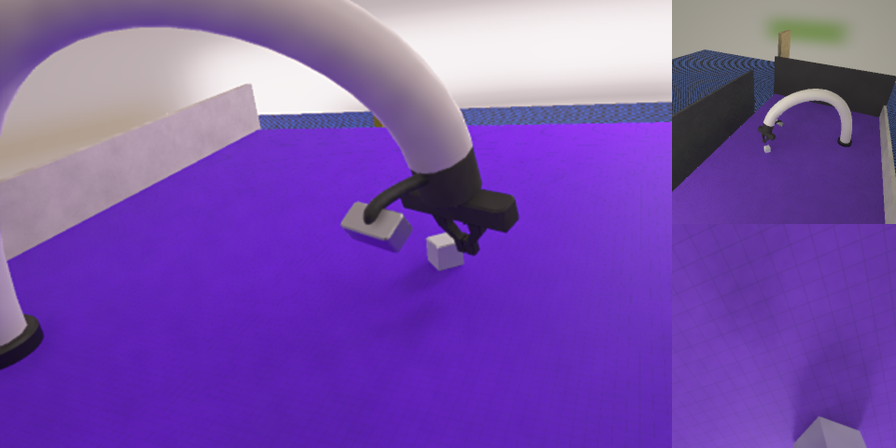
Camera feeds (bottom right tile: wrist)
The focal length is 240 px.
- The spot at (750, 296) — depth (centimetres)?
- Approximately 10.8cm.
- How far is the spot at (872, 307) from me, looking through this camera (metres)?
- Approximately 0.116m.
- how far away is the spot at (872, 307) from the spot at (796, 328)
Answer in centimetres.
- Approximately 3.6cm.
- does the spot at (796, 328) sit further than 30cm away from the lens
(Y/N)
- N.
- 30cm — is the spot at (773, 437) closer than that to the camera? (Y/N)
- Y.
